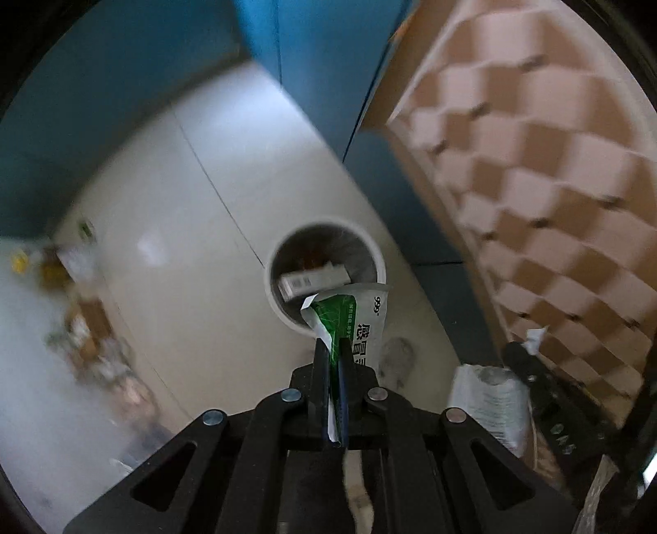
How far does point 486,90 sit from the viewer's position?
14.0cm

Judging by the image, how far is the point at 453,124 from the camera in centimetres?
20.5

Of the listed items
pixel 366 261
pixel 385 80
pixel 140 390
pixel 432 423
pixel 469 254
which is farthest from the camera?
pixel 140 390

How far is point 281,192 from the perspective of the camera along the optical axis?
73.5 centimetres

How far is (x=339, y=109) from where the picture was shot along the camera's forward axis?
1.417 feet

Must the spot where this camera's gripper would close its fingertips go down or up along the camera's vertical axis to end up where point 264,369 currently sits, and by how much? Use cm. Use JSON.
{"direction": "down", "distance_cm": 25.6}

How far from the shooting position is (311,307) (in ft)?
0.407

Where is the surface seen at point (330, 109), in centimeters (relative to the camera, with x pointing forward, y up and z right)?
(46.5, 37.5, 0.4)

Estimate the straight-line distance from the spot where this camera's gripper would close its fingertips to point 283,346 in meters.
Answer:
0.659

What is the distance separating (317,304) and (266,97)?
3.017ft

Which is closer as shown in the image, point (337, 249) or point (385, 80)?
point (385, 80)

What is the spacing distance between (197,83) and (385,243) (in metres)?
0.968

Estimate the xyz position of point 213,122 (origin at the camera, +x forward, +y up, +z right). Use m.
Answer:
(0.701, 0.562, -0.413)

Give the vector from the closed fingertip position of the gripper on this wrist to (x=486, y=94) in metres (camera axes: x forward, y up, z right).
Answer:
(0.012, 0.199, 0.141)

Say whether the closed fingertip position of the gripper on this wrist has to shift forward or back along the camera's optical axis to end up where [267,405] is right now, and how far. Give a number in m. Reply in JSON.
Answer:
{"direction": "back", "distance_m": 0.059}

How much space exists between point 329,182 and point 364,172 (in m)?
0.223

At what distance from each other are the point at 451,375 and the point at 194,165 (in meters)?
1.191

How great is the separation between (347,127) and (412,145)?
9.28 inches

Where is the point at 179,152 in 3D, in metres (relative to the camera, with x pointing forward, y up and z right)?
(0.695, 0.452, -0.531)

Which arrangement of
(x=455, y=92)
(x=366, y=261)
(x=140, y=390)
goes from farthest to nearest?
1. (x=140, y=390)
2. (x=366, y=261)
3. (x=455, y=92)

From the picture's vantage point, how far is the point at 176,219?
706 mm

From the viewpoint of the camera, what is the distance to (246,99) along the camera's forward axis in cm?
70.7

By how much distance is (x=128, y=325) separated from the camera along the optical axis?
699mm

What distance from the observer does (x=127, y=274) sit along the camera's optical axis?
2.277 feet

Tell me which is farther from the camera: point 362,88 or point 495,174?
point 362,88

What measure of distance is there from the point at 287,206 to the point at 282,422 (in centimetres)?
73.1

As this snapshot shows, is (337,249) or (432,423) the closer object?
(432,423)
